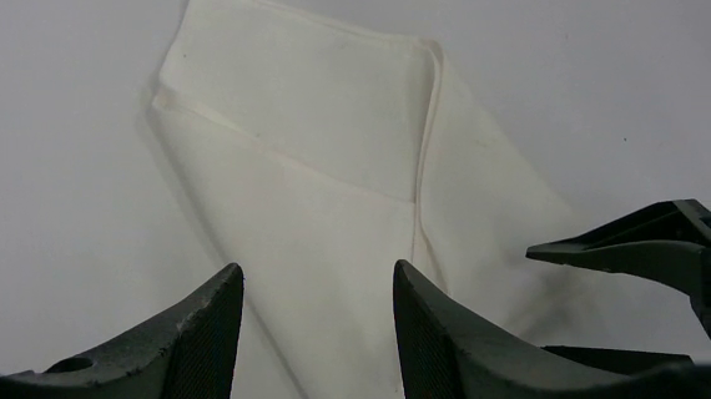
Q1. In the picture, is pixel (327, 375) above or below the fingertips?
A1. below

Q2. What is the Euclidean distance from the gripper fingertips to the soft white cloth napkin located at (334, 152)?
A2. approx. 8.0 inches

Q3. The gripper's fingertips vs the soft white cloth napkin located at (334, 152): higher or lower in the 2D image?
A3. lower

